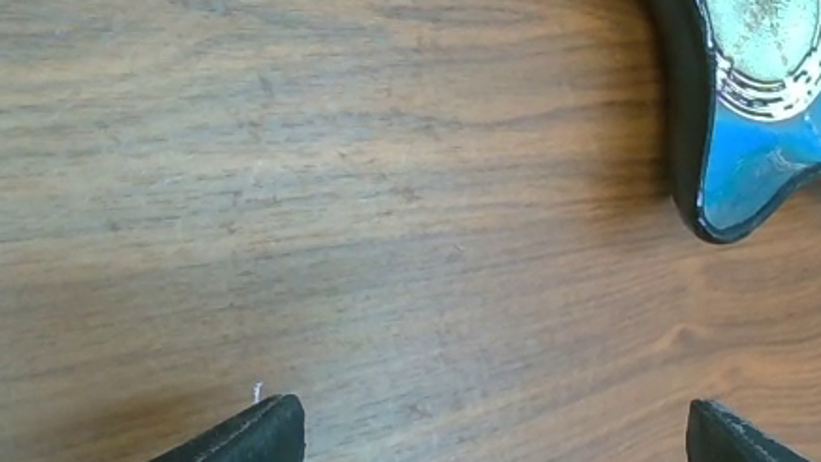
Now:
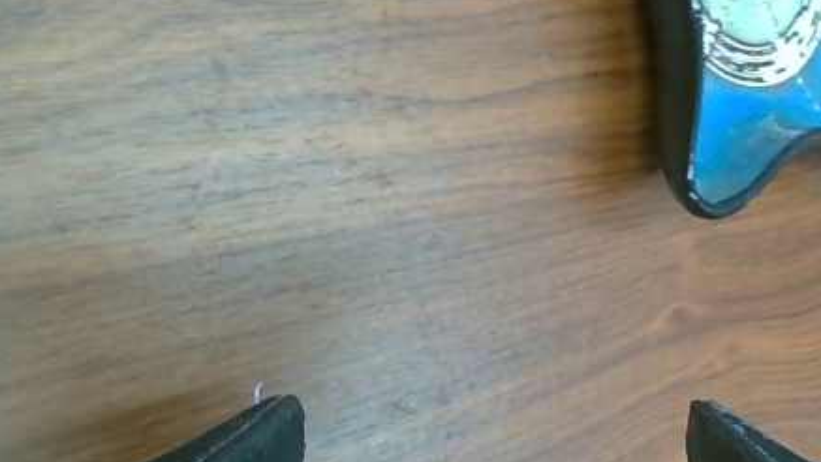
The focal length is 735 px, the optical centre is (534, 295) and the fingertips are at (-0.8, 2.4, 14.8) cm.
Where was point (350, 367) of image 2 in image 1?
[371, 369]
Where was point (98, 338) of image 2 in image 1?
[141, 330]
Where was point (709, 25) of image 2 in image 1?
[722, 62]
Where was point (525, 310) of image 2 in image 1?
[538, 324]
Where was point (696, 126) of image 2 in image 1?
[706, 156]
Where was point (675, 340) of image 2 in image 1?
[680, 360]
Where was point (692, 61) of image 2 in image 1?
[705, 94]
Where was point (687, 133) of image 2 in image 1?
[697, 162]
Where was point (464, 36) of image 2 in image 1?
[492, 64]
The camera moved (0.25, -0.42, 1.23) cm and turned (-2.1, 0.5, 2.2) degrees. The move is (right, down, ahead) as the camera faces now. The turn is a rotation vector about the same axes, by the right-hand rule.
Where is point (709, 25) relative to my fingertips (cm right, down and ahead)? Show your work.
Same point in image 1: (722, 62)
Lens distortion: small
Without the rotation = (722, 62) rotated by (2.1, -0.5, -2.2) degrees = (708, 25)
Disparity in x = 708 - 709 = -1 px, too small to triangulate
Depth by eye ~ 27.0 cm
Right of the camera = (x - centre x) * depth / focal length = (709 - 534) * 27.0 / 735 = 6.4 cm
Down from the camera = (y - centre y) * depth / focal length = (25 - 295) * 27.0 / 735 = -9.9 cm
From the fingertips = (right, down, depth) - fingertips = (6.4, -9.9, 27.0) - (-0.8, 2.4, 14.8) = (7.2, -12.3, 12.2) cm
Would the fingertips close on that exact spot? no
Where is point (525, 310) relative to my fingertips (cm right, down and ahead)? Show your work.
Same point in image 1: (538, 324)
Lens distortion: small
Without the rotation = (538, 324) rotated by (2.1, -0.5, -2.2) degrees = (532, 297)
Disparity in y = 297 - 310 = -13 px
Pixels from centre = 297 - 295 = 2 px
Depth = (focal length * move down - pixels from centre * move ahead) / disparity = (735 * (-0.42) - 2 * 1.23) / (-13) = (-308.7 - 2.46) / (-13) = -311.16 / (-13) = 23.9 cm
Right of the camera = (x - centre x) * depth / focal length = (525 - 534) * 23.9 / 735 = -0.3 cm
Down from the camera = (y - centre y) * depth / focal length = (310 - 295) * 23.9 / 735 = 0.5 cm
From the fingertips = (right, down, depth) - fingertips = (-0.3, 0.5, 23.9) - (-0.8, 2.4, 14.8) = (0.5, -1.9, 9.1) cm
Would the fingertips close on that exact spot? no
